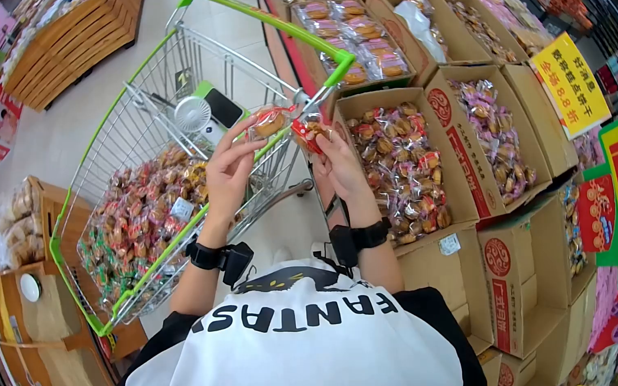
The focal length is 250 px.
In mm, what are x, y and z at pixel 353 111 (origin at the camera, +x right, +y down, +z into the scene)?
(125, -223, 659)

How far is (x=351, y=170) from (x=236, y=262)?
219mm

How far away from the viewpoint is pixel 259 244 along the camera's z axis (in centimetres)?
127.3

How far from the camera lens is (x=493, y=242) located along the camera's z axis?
1.627ft

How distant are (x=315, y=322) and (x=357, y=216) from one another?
0.697 feet

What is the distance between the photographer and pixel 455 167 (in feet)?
1.911

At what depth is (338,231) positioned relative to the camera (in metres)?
0.385

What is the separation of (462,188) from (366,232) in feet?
1.240

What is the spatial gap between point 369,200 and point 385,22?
0.615 meters

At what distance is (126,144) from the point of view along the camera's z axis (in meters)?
0.676

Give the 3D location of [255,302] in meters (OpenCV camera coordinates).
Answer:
(-0.057, 0.120, 0.250)

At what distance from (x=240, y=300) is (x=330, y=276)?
157 millimetres

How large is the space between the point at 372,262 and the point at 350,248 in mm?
43

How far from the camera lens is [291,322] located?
22.5 centimetres

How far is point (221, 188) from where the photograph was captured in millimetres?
308

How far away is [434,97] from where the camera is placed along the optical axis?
0.575 meters

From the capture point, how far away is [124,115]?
0.605 metres

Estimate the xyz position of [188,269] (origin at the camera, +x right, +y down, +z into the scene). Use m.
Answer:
(-0.180, 0.115, 0.333)
